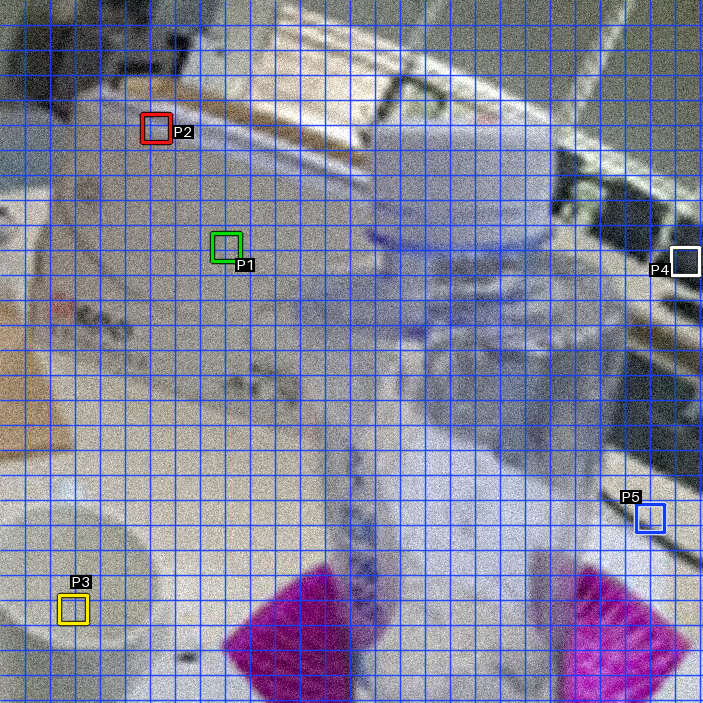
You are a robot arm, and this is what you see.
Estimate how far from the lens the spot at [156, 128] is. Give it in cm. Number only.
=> 41.4
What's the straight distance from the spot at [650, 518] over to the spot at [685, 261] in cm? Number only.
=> 453.7
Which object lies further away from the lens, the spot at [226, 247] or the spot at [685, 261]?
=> spot at [685, 261]
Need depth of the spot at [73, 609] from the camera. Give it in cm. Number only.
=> 29.3
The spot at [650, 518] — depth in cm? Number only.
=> 62.4
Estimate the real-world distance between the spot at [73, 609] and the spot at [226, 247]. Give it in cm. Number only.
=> 28.2
